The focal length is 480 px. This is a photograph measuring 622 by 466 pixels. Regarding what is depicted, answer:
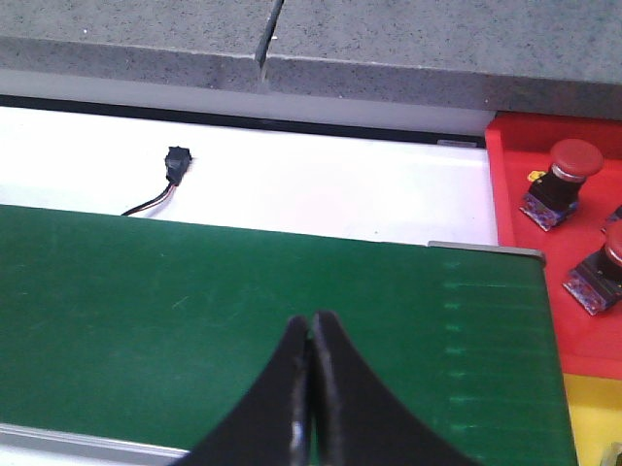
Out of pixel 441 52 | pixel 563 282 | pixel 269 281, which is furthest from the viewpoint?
pixel 441 52

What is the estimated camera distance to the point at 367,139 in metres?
0.492

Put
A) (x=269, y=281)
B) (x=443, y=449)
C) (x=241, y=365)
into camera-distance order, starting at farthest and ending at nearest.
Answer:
(x=269, y=281), (x=241, y=365), (x=443, y=449)

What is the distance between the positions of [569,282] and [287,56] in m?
0.296

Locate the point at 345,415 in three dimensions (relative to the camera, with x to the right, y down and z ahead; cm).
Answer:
(0.6, 2.9, 7.1)

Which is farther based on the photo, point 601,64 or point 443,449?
point 601,64

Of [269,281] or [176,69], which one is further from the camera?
[176,69]

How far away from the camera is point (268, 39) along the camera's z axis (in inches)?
17.31

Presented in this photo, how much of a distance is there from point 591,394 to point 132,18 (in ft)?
1.608

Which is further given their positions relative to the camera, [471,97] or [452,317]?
[471,97]

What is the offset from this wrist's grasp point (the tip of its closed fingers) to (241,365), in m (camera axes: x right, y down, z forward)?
(-0.042, 0.053, 0.168)

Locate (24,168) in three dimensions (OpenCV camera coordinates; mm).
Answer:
(-277, -53, 474)

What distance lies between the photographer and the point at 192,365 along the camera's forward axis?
285mm

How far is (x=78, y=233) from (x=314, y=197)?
202 mm

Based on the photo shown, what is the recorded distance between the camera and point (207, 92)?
0.480 meters

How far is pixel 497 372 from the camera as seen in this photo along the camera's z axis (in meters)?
0.280

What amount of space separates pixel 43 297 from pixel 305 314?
0.171 meters

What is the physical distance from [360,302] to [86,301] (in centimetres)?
17.7

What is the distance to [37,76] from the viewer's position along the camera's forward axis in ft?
1.627

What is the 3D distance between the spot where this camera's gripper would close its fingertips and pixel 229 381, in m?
0.181

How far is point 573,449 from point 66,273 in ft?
1.060

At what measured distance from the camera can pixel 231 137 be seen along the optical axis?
497 mm

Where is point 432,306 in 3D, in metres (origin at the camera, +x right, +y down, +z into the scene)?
(0.080, 0.054, 0.305)

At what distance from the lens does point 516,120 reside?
0.444 meters

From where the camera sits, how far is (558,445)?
0.843ft

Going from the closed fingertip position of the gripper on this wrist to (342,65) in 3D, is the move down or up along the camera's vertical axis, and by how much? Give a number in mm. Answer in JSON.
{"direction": "up", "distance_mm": 168}

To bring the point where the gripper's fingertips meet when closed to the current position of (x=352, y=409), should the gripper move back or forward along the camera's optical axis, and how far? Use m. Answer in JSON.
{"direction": "back", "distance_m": 0.044}
